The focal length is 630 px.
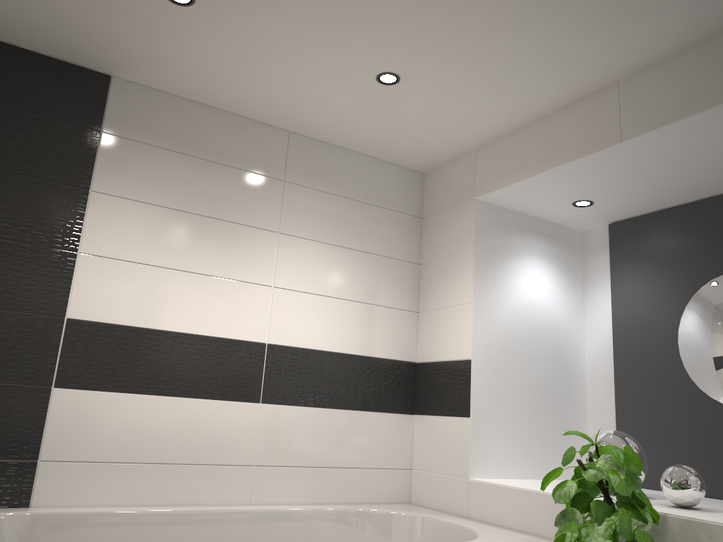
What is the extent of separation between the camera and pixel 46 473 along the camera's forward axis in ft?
7.99

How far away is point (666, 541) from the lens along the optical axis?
2.09 meters

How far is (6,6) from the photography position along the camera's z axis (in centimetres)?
241

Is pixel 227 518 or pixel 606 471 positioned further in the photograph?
pixel 227 518

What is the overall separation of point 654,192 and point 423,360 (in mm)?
1445

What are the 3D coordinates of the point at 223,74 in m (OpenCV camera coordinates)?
(-0.62, -0.79, 2.80)

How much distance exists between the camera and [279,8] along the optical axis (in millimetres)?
2310

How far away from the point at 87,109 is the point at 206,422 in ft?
4.89

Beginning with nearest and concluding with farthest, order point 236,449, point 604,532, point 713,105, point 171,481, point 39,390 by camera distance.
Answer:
point 604,532, point 713,105, point 39,390, point 171,481, point 236,449

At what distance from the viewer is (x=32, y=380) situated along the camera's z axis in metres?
2.47

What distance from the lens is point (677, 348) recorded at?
10.00ft

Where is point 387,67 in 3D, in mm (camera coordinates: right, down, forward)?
(112, -776, 2651)

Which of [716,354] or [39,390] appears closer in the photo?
[39,390]

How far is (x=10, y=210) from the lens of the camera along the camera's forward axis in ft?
8.35

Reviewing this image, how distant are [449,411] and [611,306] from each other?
3.56 ft

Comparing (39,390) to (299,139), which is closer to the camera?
(39,390)

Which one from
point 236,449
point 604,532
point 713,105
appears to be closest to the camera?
point 604,532

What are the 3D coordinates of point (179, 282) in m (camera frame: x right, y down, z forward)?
(-0.83, 0.15, 2.85)

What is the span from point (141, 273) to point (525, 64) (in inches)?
73.6

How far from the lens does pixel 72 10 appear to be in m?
2.41

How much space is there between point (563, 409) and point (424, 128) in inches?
65.6

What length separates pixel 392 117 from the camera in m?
3.09

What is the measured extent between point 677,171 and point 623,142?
1.39 feet
